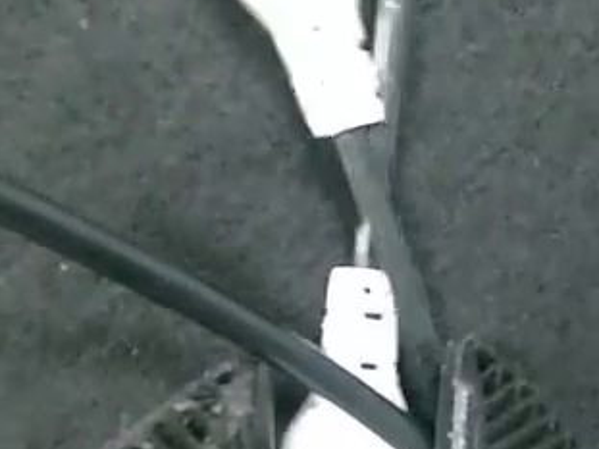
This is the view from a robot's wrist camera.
The depth of the spot at <56, 2> is 135 mm.
The depth at the spot at <210, 108> is 136 mm.
Seen from the camera, the spot at <515, 347> lies at a depth of 139 mm.
The depth at the spot at <93, 52> is 135 mm.
The distance between the lens and the spot at <239, 251> is 136 mm.
The spot at <35, 24> is at a depth of 135 mm.
Going straight from the spot at <56, 2> to the spot at <210, 108> covers 27 mm.
